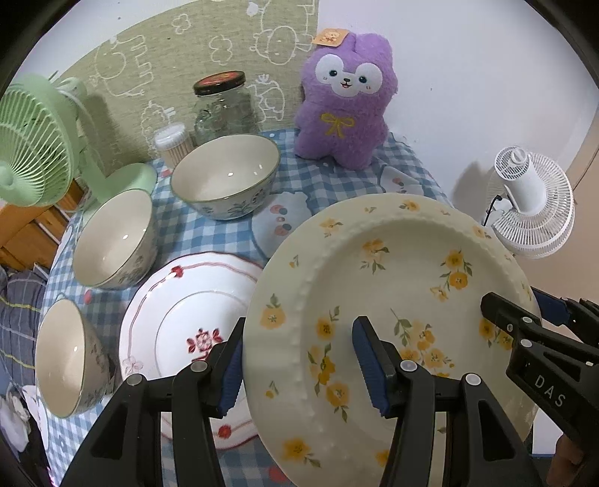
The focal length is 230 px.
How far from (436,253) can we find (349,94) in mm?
232

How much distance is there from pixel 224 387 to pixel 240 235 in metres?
0.21

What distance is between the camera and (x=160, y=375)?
0.564 feet

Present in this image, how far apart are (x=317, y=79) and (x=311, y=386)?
0.34 m

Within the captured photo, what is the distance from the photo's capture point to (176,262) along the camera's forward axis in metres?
0.21

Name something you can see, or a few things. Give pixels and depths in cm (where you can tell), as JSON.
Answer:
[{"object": "purple plush toy", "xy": [348, 97], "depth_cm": 23.9}, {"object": "green fan", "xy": [33, 142]}, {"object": "glass jar", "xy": [222, 105]}, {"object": "toothpick holder", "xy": [172, 142], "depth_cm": 27.5}]

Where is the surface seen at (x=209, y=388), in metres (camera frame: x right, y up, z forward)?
(-0.033, -0.044, 0.067)

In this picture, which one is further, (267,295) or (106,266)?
(106,266)

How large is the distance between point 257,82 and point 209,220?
24.2 cm

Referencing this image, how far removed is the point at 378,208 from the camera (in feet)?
0.48

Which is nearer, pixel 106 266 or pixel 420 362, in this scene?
pixel 420 362

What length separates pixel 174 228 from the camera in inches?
10.58

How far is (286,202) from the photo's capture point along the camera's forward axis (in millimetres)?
282

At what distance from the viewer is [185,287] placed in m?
0.21

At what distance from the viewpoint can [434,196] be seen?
28.0 cm

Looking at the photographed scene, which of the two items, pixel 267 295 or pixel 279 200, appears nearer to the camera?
pixel 267 295

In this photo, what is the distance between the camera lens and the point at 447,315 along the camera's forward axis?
0.433 feet

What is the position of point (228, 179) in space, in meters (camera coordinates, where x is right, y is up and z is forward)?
(-0.093, 0.103, 0.266)
